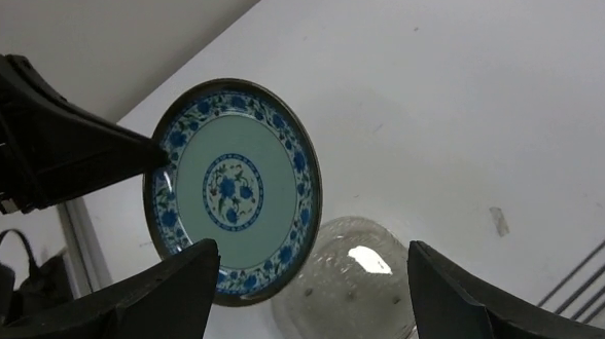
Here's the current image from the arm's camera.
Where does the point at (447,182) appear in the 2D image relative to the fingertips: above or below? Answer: above
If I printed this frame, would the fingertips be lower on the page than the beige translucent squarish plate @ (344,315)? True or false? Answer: false
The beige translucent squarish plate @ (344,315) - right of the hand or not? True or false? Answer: true
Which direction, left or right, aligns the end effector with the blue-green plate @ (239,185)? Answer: left
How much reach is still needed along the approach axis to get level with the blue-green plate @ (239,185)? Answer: ~10.3 centimeters
